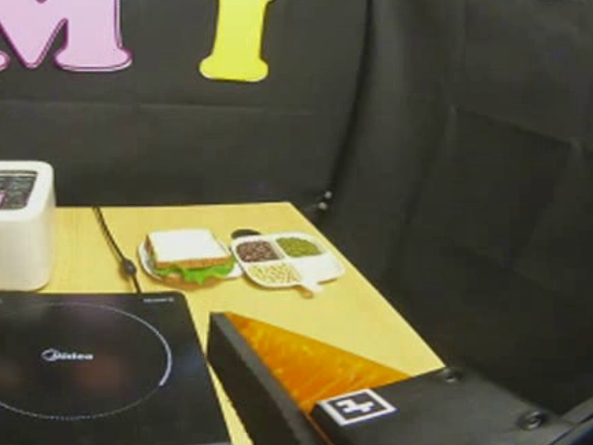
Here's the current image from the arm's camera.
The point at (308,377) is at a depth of 4.3 inches.
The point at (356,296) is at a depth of 24.4 inches.
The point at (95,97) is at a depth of 26.7 inches.
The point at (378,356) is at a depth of 19.8 inches.
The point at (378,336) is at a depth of 21.3 inches.
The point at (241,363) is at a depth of 4.7 inches.
